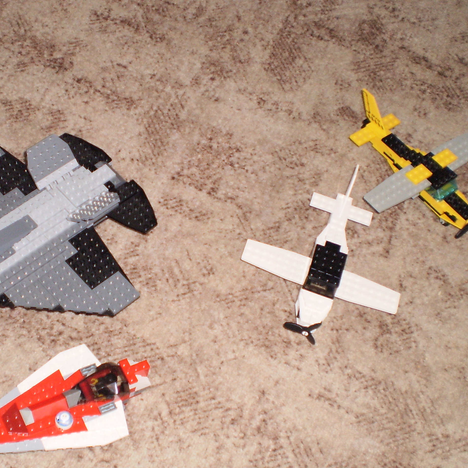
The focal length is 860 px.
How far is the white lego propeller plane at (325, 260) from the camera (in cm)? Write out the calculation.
Edges: (348, 185), (395, 312)
Physical span ~ 13.7 cm
Span in the image = sqrt((395 - 348)**2 + (312 - 185)**2) = 135 px
Distance from the camera = focal length * physical span / span in the image = 860 * 13.7 / 135 = 87.3 cm
